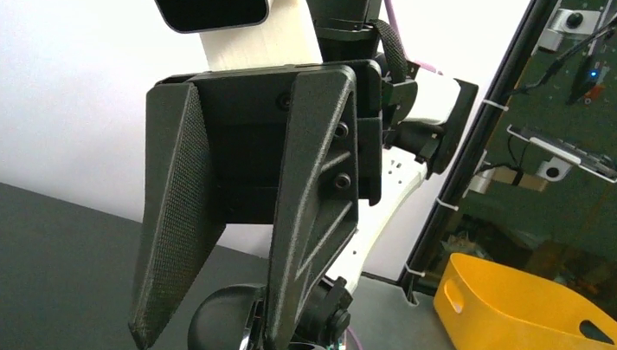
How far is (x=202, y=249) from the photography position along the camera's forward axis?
0.135 metres

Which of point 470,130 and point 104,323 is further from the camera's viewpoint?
point 470,130

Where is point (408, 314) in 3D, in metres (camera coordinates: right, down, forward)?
(0.191, 0.270, 0.723)

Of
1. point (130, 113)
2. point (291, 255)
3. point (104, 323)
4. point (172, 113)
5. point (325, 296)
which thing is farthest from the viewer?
point (130, 113)

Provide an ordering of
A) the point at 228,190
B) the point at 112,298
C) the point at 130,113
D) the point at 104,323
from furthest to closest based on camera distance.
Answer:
1. the point at 130,113
2. the point at 112,298
3. the point at 104,323
4. the point at 228,190

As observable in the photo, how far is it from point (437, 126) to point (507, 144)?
34.1 cm

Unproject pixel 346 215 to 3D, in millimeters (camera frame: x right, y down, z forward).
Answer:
(15, 16, 153)

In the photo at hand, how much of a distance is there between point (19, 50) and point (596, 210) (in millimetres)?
3296

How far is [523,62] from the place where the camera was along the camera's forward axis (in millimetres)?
685

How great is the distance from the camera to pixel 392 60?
267 mm

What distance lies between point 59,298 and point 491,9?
0.805 meters

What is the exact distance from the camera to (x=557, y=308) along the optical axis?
2.576ft

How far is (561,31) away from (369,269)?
1.829 feet

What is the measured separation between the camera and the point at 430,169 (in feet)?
1.650

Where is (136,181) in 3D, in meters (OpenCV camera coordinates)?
(-0.342, 0.013, 0.727)

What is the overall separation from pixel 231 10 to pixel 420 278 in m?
0.774

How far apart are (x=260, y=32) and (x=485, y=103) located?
0.660 metres

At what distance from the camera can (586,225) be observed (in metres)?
2.743

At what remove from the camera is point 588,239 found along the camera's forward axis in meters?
2.774

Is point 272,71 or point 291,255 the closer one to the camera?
point 291,255

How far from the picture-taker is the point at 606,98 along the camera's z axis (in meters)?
2.359

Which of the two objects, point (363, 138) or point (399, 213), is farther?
point (399, 213)

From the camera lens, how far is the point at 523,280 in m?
0.789
